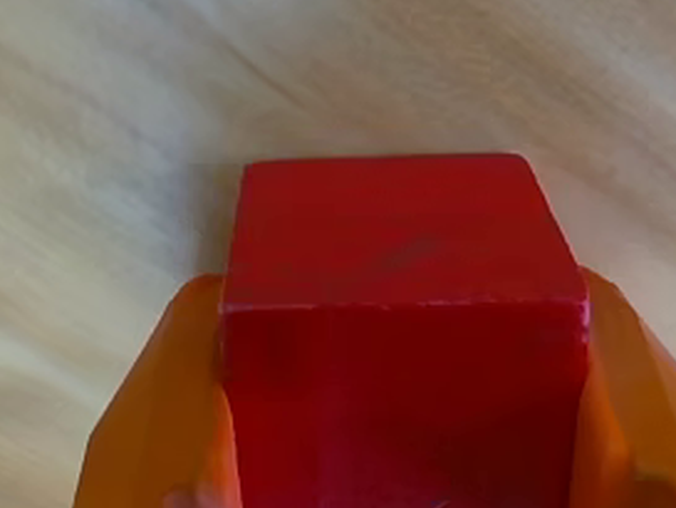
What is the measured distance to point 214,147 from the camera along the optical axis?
13.9 cm

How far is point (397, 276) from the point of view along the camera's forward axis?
11.3cm

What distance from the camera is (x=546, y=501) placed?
4.87 inches

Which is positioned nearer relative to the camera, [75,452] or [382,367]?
[382,367]

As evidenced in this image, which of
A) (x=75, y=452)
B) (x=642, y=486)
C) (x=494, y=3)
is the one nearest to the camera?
(x=642, y=486)

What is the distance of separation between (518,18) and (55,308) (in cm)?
8.2

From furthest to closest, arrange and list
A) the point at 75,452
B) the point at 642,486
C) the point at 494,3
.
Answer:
the point at 75,452 → the point at 494,3 → the point at 642,486

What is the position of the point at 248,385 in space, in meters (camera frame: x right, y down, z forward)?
(-0.010, 0.015, 0.114)

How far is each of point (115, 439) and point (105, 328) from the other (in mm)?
46

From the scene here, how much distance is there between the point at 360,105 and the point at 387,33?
1.1cm

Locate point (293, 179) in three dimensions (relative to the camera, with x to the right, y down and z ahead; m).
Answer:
(-0.006, -0.010, 0.134)

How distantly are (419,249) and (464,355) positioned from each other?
0.048 feet

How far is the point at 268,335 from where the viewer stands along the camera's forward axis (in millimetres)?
111

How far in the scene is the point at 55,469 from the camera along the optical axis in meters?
0.168

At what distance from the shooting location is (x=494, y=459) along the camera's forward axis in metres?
0.120

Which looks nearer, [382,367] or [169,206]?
[382,367]

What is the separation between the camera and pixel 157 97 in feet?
0.444

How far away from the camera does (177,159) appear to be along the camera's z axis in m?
0.140

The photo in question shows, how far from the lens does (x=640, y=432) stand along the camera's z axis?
0.107 m

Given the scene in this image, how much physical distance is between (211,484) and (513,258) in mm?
44

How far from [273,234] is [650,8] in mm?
58

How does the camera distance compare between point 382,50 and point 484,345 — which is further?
point 382,50

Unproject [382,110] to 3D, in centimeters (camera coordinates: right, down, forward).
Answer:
(0.6, -2.0, 13.6)
